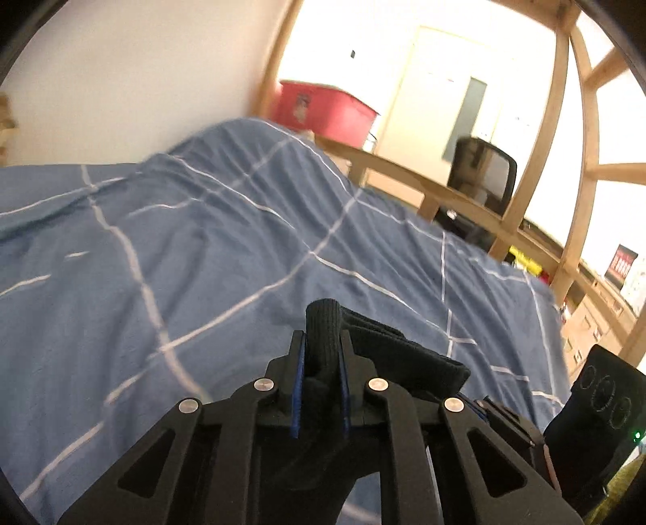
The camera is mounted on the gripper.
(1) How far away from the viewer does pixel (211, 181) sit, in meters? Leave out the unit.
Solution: 0.570
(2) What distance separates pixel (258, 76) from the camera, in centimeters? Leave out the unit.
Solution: 83.6
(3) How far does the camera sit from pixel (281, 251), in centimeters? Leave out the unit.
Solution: 44.9
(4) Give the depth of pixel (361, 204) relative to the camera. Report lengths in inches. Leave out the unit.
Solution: 27.4
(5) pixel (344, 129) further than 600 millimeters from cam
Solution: yes
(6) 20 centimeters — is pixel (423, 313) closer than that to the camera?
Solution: no
